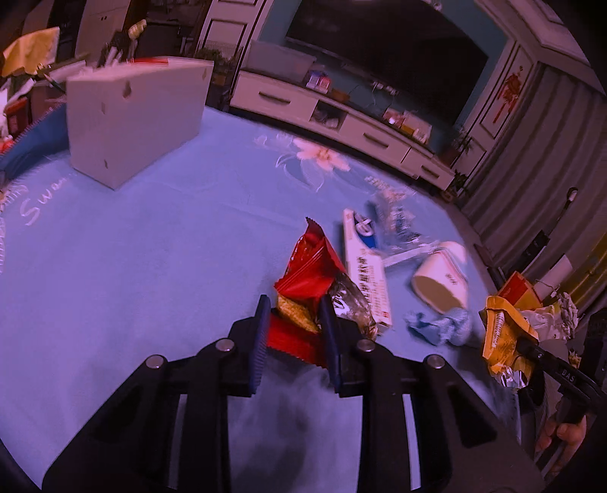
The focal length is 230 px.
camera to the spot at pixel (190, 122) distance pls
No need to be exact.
roughly 27 cm
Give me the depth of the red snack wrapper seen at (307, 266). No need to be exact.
roughly 13 cm
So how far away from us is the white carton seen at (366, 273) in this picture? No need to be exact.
roughly 20 cm
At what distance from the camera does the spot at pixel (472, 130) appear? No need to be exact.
roughly 166 cm
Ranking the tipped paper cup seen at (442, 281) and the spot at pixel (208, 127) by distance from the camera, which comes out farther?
the spot at pixel (208, 127)
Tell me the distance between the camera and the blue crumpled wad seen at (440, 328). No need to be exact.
roughly 19 cm
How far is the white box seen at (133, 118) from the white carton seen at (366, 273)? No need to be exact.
roughly 27 cm
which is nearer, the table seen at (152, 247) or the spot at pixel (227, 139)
the table seen at (152, 247)
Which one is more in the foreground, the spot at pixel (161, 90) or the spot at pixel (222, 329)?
the spot at pixel (222, 329)
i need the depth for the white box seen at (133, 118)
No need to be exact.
roughly 16 cm
